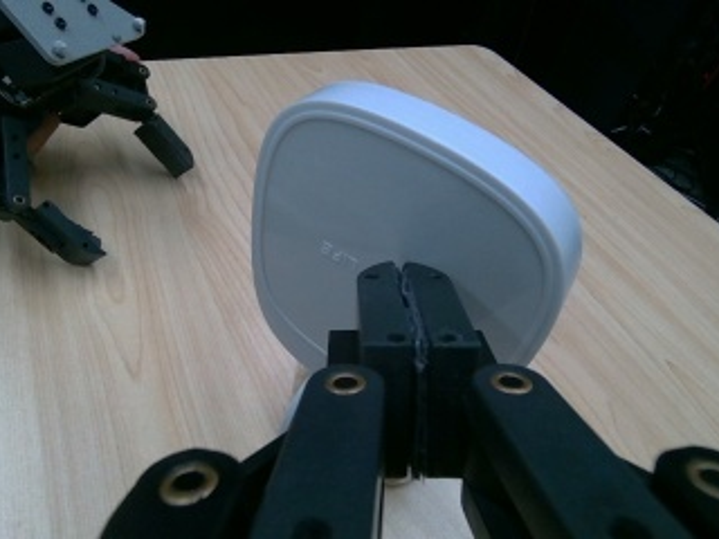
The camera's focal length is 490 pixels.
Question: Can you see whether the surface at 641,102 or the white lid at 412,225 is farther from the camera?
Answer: The surface at 641,102

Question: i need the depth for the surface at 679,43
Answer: 146.2 cm

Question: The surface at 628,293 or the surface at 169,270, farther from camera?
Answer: The surface at 628,293

